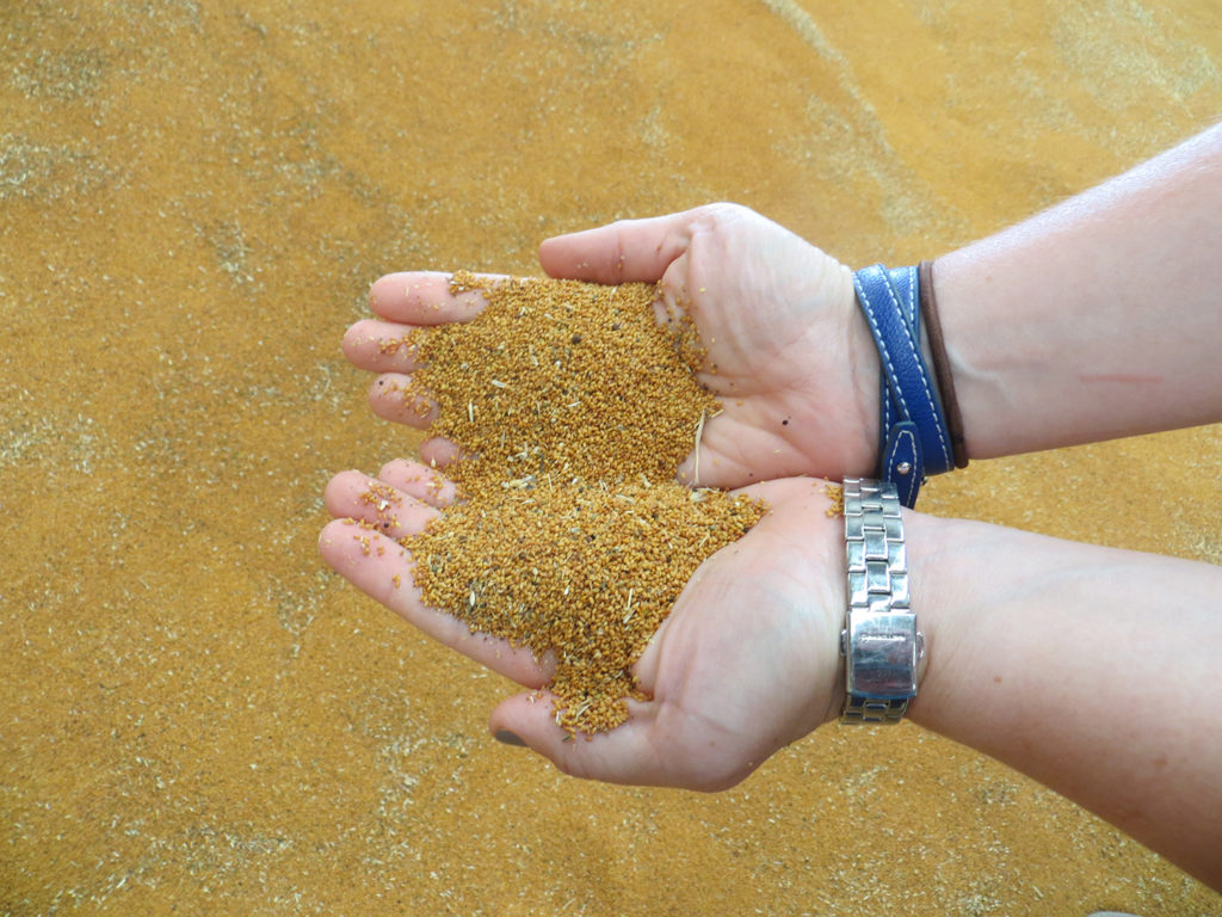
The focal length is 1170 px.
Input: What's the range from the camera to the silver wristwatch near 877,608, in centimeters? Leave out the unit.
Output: 31.3
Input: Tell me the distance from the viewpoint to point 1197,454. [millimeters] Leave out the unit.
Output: 518
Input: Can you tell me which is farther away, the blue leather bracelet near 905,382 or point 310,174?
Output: point 310,174
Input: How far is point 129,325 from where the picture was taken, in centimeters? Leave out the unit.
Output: 45.7
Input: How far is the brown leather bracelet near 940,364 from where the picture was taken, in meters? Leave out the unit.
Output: 0.366
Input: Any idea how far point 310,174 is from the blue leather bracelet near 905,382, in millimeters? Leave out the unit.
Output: 276
